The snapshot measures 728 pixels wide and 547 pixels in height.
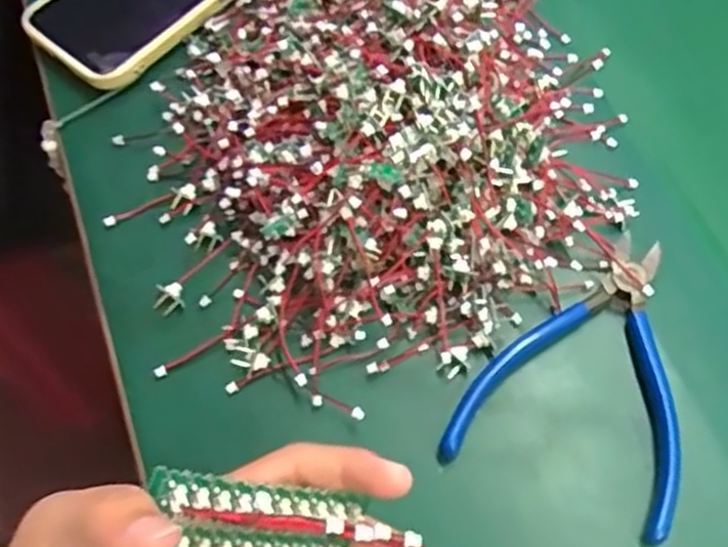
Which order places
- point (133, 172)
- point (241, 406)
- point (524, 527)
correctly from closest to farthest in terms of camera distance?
point (524, 527) → point (241, 406) → point (133, 172)

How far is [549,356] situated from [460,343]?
45mm

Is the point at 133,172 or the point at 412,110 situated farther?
the point at 133,172

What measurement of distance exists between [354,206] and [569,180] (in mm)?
118

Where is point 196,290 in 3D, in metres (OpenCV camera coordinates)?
(-0.082, 0.008, 0.390)

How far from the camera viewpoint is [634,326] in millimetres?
369

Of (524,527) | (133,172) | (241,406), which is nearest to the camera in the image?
(524,527)

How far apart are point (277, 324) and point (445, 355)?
8.2 centimetres

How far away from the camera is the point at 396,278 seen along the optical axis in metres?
0.376

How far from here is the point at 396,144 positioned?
14.49 inches

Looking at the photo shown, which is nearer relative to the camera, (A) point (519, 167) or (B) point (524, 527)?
(B) point (524, 527)

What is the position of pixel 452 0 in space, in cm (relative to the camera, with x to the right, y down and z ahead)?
(4.7, -14.6, 42.0)

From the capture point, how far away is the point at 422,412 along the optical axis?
14.45 inches

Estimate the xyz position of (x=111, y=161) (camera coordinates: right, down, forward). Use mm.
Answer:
(-137, -61, 434)

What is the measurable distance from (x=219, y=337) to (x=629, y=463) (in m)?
0.199

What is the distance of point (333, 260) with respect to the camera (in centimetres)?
36.7

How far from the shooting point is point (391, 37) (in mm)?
405

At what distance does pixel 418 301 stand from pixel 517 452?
0.084m

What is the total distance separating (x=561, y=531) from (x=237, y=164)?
23.2 centimetres

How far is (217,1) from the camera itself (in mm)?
470

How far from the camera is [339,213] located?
14.14 inches

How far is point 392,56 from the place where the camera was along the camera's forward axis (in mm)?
393

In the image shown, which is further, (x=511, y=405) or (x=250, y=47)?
(x=250, y=47)
